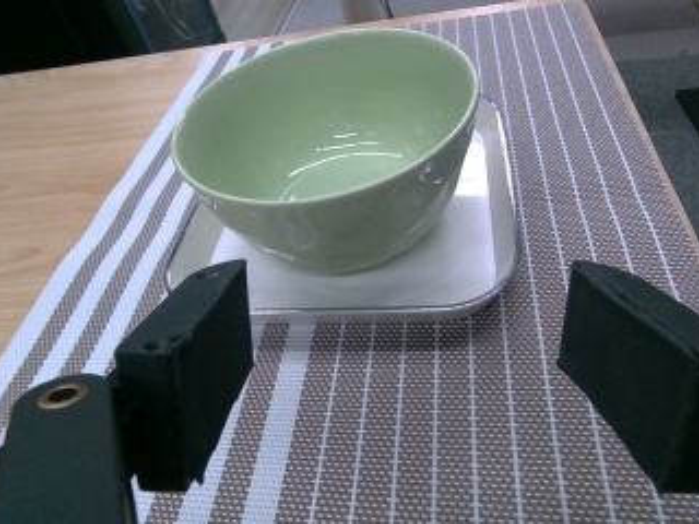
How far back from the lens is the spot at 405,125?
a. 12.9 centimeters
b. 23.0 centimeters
b
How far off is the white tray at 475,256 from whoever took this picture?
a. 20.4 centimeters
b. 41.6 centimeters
a
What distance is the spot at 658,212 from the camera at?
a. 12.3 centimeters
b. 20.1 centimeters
b
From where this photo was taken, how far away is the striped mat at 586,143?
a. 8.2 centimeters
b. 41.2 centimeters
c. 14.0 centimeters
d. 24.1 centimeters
d
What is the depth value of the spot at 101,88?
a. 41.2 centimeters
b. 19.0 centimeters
a
